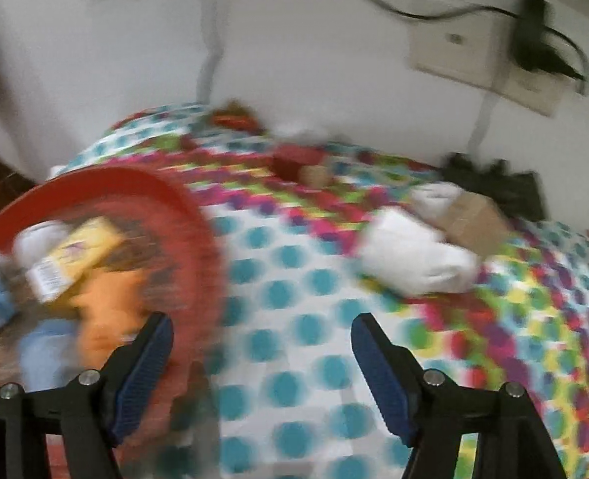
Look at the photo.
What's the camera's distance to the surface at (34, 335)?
around 139 mm

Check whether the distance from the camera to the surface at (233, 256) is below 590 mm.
yes

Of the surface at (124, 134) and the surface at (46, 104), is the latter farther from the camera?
yes

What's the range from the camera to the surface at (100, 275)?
around 169 mm

